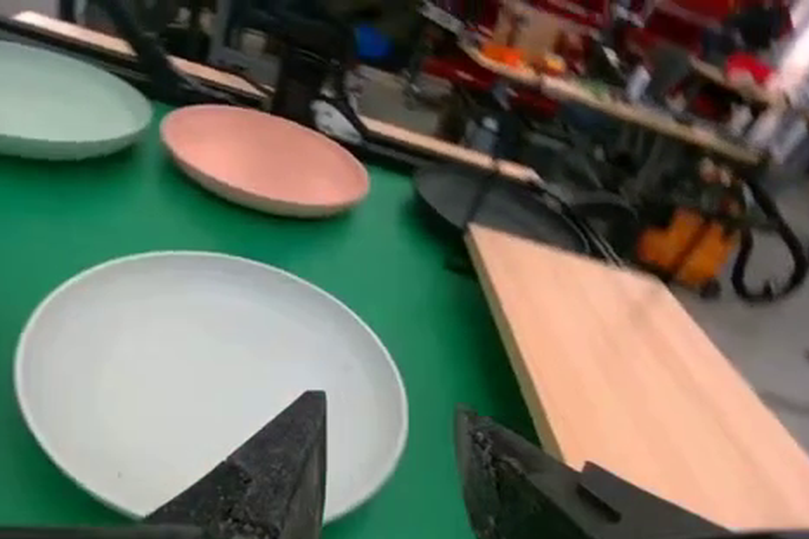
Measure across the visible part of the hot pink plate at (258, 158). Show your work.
Real size: about 18.4 cm
Edge pixels: (161, 131), (365, 192)
Apparent size = sqrt((365 - 161)^2 + (192 - 131)^2) = 213 px
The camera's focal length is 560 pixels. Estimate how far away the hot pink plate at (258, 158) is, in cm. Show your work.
Depth = focal length * real size / apparent size = 560 * 18.4 / 213 = 48.4 cm
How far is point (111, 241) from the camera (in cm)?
36.3
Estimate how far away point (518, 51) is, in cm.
273.2
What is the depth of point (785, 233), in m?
2.666
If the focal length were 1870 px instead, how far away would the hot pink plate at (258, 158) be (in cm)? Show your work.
Depth = focal length * real size / apparent size = 1870 * 18.4 / 213 = 161.5 cm
